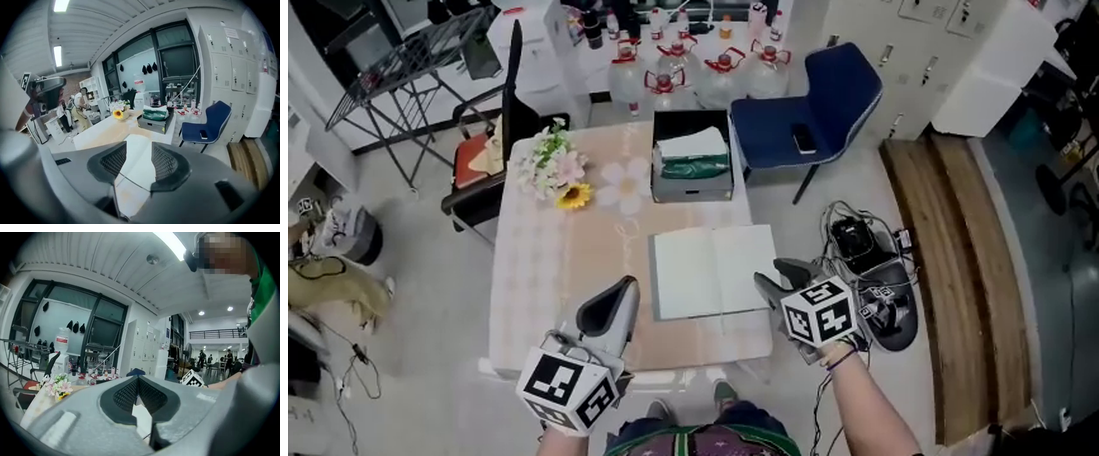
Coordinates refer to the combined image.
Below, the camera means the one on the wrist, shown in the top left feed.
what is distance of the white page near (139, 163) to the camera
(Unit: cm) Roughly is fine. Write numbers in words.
twenty-three centimetres

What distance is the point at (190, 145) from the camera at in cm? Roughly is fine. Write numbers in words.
ninety-one centimetres

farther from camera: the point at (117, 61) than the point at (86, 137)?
yes

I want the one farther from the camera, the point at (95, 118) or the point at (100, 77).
the point at (100, 77)

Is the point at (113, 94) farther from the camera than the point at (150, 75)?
yes

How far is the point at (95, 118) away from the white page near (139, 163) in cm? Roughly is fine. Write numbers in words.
two hundred thirty-one centimetres

